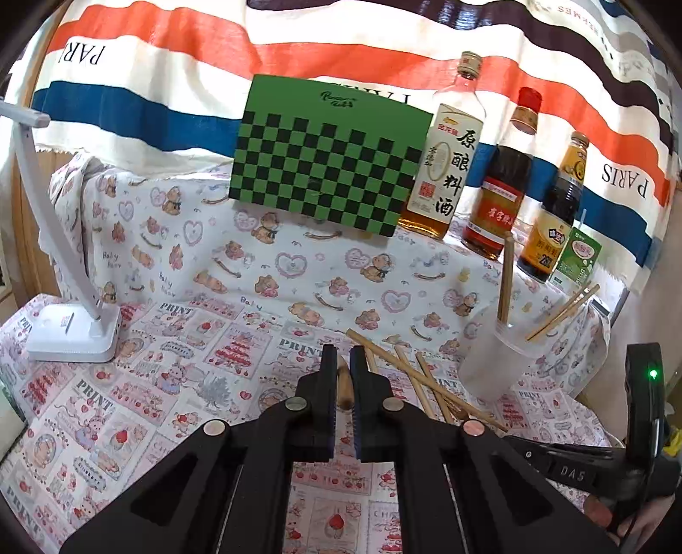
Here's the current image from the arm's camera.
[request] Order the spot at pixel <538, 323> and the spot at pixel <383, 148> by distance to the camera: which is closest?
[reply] spot at pixel <383, 148>
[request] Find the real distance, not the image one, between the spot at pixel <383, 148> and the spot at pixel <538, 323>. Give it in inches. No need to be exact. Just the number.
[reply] 14
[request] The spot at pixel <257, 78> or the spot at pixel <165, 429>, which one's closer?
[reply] spot at pixel <165, 429>
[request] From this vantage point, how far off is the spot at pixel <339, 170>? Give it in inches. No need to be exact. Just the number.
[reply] 9
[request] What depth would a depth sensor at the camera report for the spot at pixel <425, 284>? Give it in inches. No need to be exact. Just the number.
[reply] 12
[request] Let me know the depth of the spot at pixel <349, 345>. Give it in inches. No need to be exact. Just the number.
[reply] 13
